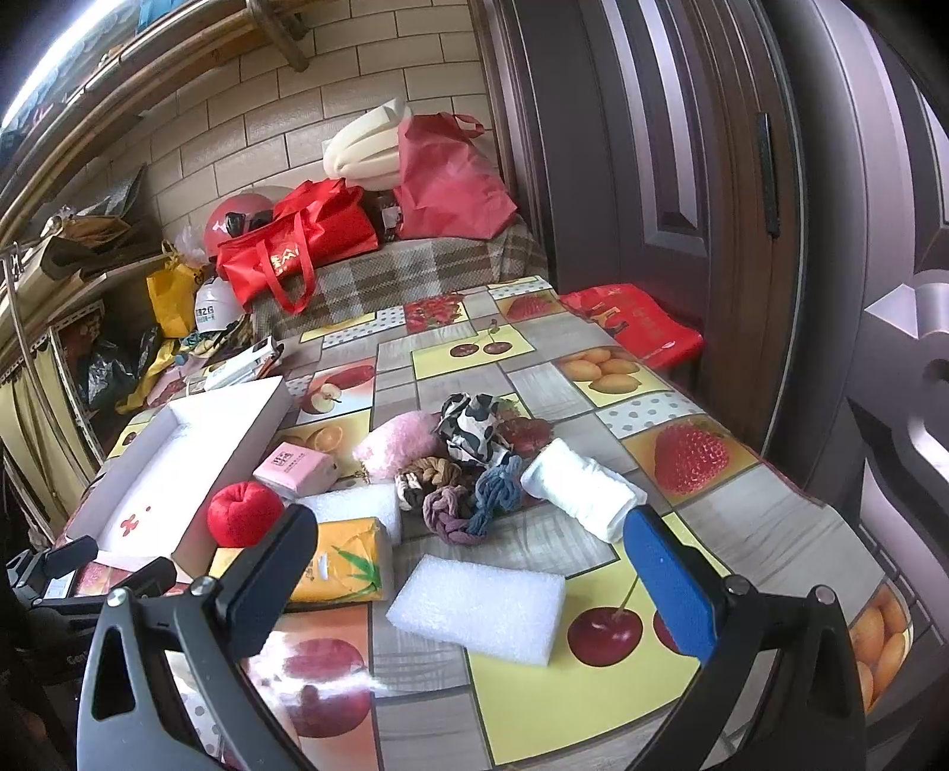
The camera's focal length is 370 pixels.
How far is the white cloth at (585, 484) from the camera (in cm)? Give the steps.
Physical span ≈ 3.9 cm
Endpoints: (567, 513), (599, 463)
Span in pixels = sqrt((599 - 567)^2 + (513 - 463)^2) = 59 px
Distance = focal length * physical span / span in pixels = 370 * 3.9 / 59 = 24.5 cm
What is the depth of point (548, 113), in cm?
63.4
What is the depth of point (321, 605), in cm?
19.9
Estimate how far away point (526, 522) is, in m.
0.243
